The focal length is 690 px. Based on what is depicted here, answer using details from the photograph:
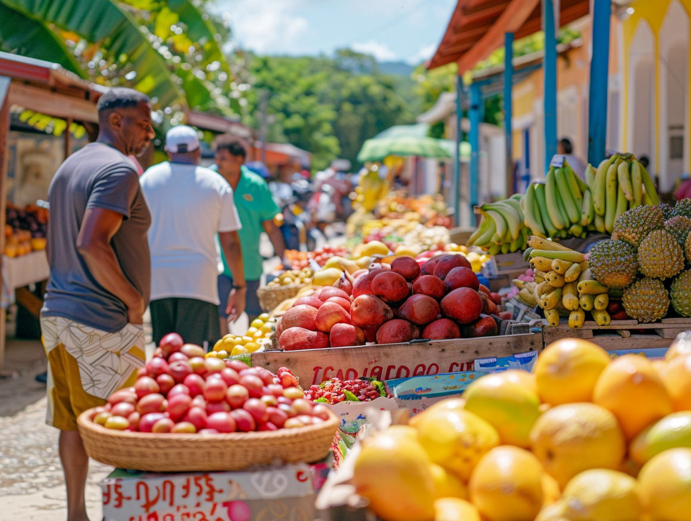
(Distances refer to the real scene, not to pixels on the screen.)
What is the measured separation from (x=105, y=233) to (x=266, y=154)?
34.6 meters

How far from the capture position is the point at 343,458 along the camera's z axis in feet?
8.57

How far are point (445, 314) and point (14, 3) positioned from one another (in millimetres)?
7667

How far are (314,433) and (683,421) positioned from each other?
1.02 metres

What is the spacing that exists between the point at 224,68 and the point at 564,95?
24.5 ft

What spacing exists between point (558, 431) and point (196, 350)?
3.99 ft

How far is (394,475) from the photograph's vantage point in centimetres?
164

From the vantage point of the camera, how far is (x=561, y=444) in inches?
66.4

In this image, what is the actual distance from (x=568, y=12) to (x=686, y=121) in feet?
7.29

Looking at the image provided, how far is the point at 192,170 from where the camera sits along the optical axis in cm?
493

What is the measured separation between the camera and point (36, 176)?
1119cm

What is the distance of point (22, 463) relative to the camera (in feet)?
15.8

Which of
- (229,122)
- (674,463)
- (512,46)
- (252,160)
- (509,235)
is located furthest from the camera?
(252,160)

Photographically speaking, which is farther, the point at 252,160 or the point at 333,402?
the point at 252,160

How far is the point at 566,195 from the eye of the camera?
418 cm

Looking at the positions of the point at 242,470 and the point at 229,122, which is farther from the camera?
the point at 229,122

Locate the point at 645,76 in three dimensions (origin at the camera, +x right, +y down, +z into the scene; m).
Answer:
(4.69, -2.88, 10.77)

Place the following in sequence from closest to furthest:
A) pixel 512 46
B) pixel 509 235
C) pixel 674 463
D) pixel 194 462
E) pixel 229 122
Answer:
pixel 674 463, pixel 194 462, pixel 509 235, pixel 512 46, pixel 229 122

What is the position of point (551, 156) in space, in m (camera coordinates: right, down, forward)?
(1.78, -0.90, 5.96)

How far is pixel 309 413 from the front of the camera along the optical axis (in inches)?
88.8

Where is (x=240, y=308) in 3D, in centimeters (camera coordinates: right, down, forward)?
(-81, 37, 532)

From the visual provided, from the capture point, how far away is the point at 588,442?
5.52ft
